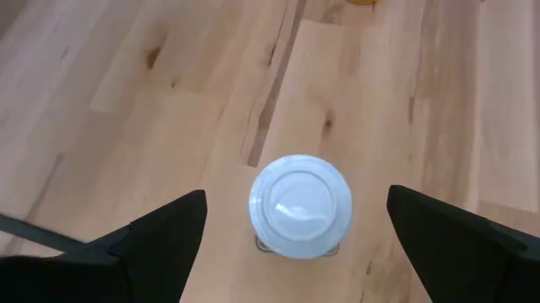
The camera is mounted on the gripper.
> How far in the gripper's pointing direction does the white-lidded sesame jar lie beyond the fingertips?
Roughly 0.6 cm
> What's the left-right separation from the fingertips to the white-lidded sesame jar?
0.2 cm right
